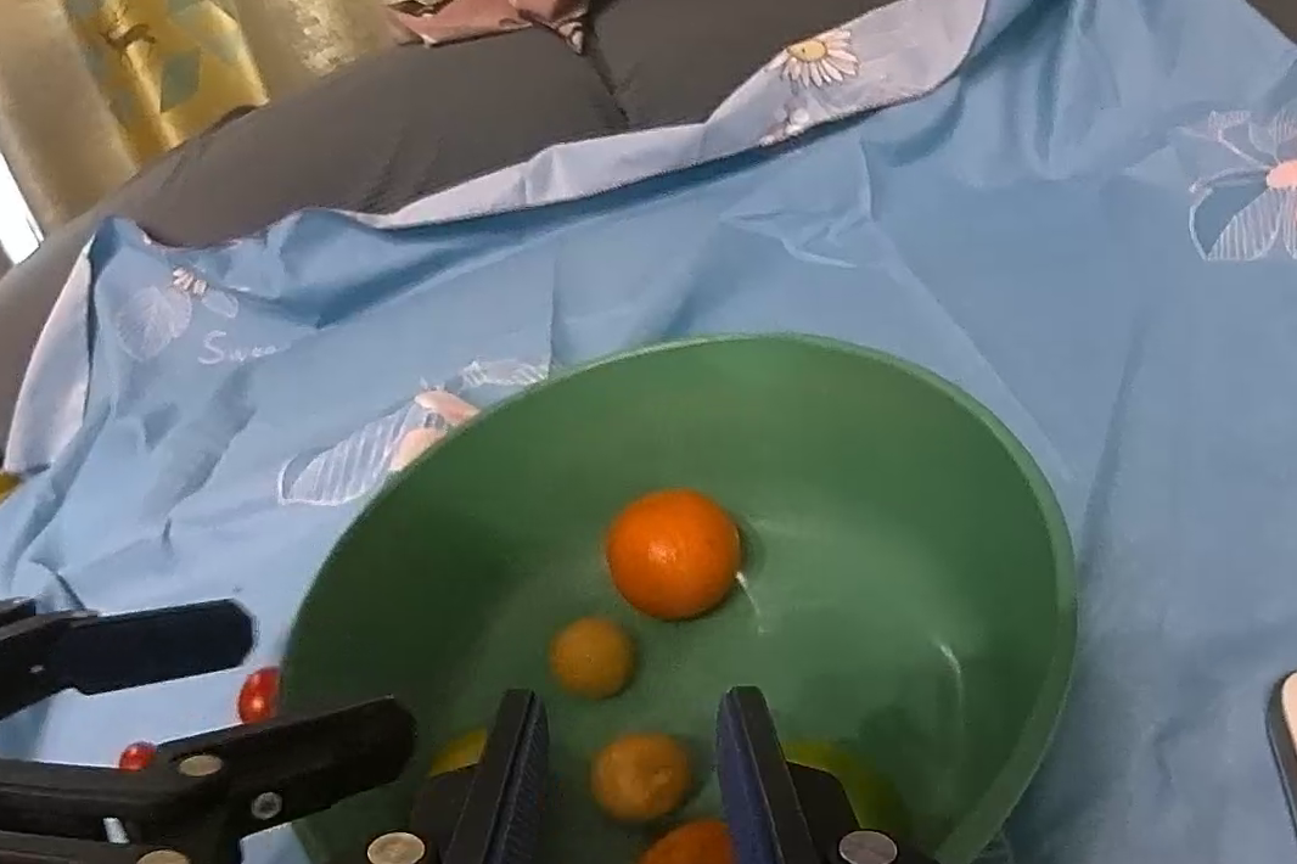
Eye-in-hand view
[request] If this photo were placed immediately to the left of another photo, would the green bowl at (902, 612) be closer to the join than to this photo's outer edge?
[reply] Yes
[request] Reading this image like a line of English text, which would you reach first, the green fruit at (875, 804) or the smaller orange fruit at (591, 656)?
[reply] The smaller orange fruit
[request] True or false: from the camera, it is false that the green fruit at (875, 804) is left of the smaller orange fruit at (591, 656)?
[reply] True
